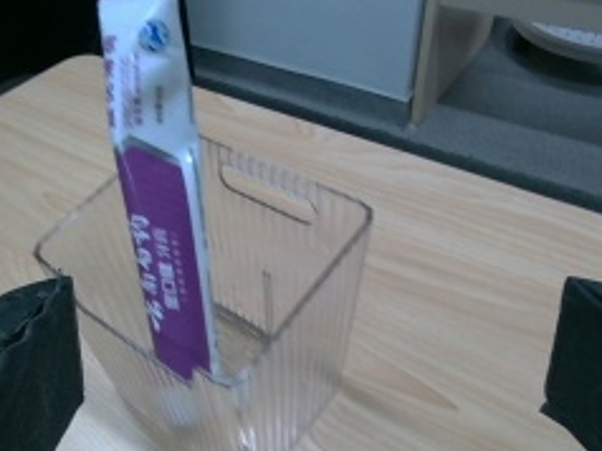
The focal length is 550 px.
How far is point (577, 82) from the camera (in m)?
1.546
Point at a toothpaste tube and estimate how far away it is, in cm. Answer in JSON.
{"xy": [147, 69], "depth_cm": 22.2}
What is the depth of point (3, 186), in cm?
42.4
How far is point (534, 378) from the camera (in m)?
0.286
